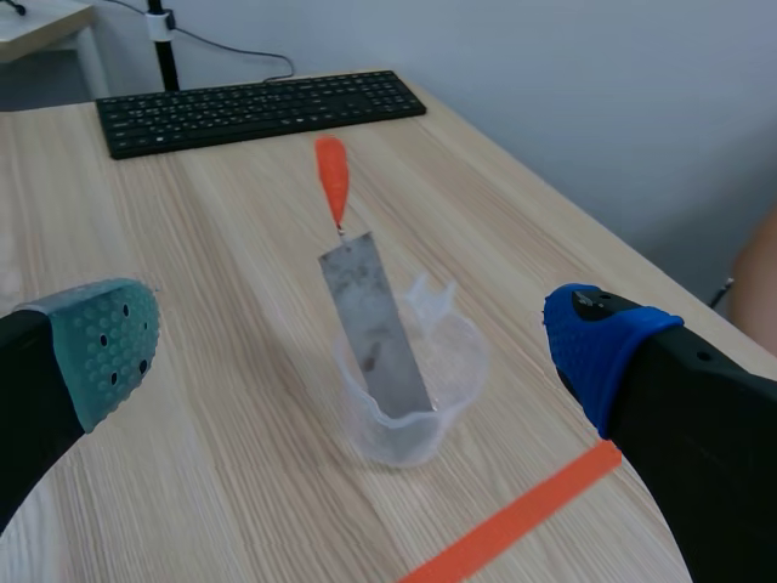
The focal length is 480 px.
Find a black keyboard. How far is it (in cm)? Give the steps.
Pixel: (261, 109)
Edge pixels: (102, 130), (405, 85)
Size in the image = √((405 - 102)² + (130 - 85)²) = 306 px
True size ≈ 41.4 cm
Depth = focal length · true size / size in the image = 480 · 41.4 / 306 = 64.9 cm
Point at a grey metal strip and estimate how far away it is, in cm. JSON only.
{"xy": [370, 322], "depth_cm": 29.7}
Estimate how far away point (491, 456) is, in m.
0.34
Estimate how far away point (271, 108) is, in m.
0.62
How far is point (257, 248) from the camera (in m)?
0.46
